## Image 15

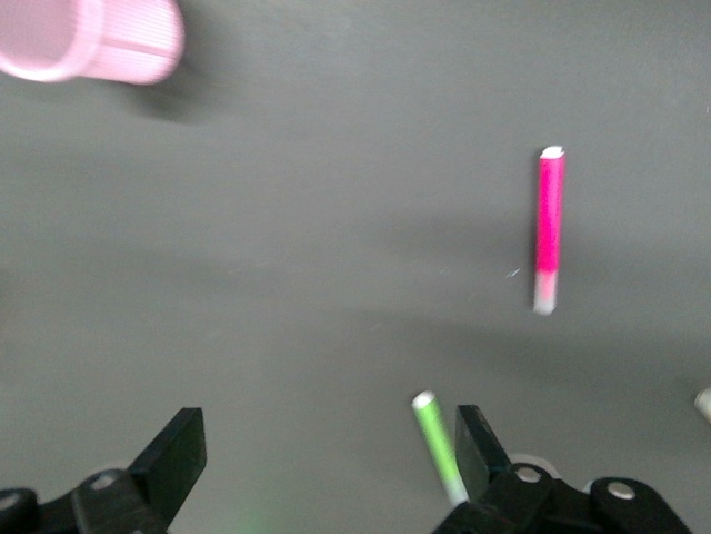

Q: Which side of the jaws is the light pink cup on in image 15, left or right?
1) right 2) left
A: 2)
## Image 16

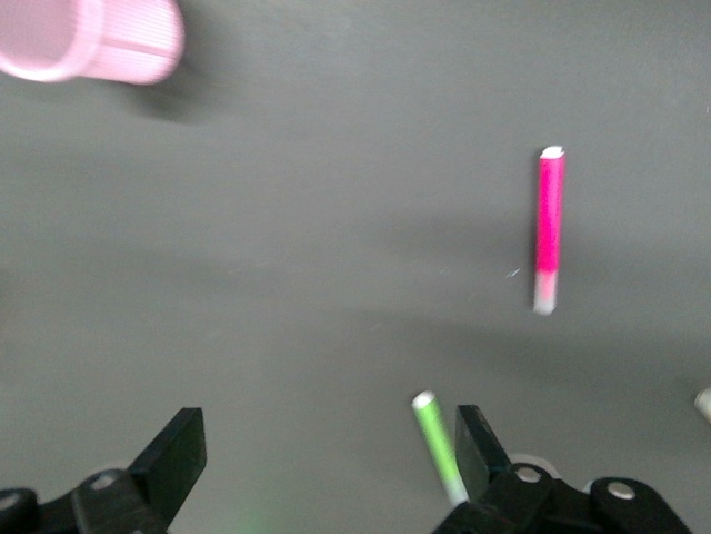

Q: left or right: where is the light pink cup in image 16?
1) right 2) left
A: 2)
